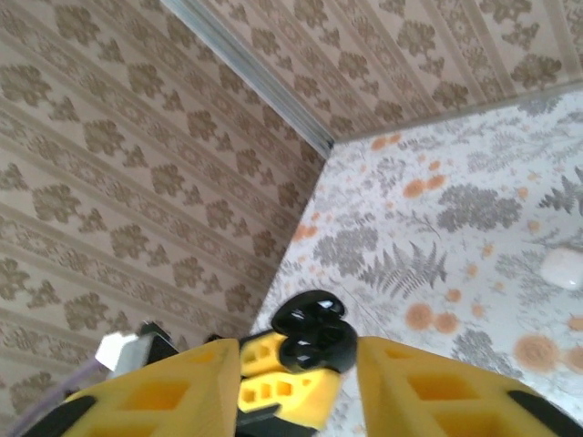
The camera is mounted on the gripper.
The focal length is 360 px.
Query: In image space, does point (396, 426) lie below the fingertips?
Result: yes
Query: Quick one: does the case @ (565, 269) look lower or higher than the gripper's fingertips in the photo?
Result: higher
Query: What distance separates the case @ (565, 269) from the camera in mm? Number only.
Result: 396
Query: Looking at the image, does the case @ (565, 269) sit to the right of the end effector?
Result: yes
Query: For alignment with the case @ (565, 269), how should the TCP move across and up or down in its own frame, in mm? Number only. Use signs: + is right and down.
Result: [306, 148]
